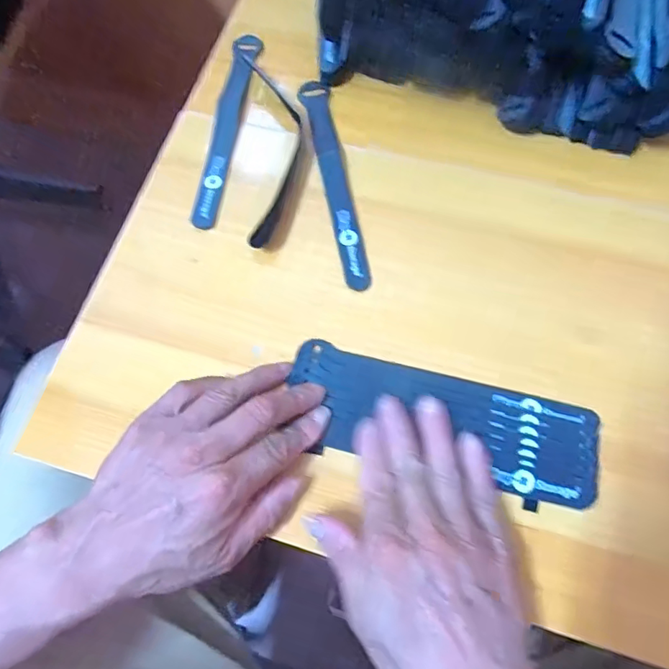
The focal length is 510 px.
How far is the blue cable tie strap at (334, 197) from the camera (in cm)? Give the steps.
Endpoints: (311, 81), (358, 291)
True span ≈ 17.0 cm
Apparent span = √((358 − 311)² + (291 − 81)²) = 215 px
Distance = focal length × true span / apparent span = 510 × 17.0 / 215 = 40.3 cm
